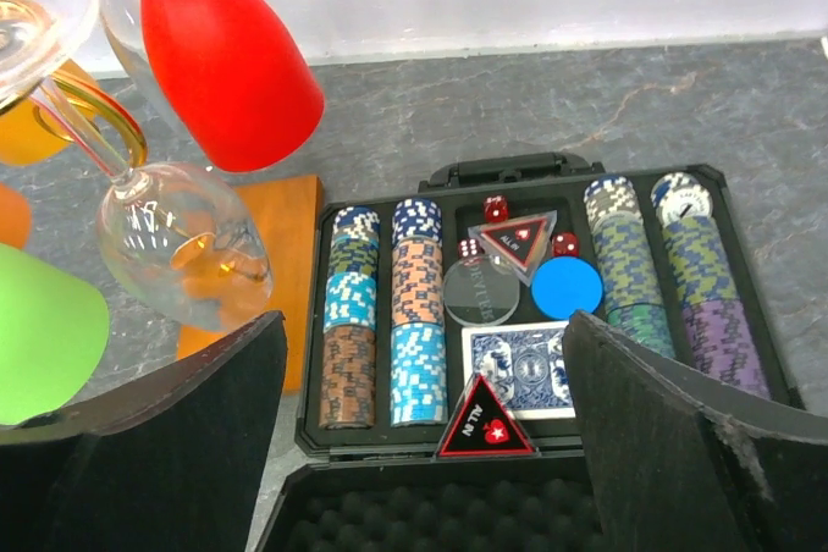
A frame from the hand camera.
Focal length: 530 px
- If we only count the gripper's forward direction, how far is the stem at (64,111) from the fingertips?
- 15.2 centimeters
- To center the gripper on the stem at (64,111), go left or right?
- left
